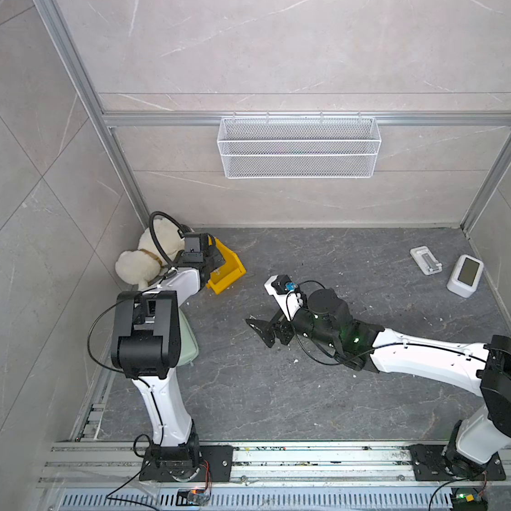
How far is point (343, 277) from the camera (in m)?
1.09
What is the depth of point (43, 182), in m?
0.74
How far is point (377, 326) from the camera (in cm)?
61.5
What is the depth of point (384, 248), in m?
1.17
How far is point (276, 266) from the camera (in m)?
1.12
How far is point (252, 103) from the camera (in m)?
0.92
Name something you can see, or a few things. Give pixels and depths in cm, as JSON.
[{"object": "white wire mesh basket", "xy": [252, 151], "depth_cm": 90.5}]
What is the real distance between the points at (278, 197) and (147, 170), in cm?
43.9
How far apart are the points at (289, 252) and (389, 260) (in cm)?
34.3
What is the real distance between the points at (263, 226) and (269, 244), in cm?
9.8
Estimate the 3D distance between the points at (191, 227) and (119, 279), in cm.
32.1
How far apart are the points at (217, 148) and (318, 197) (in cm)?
42.0
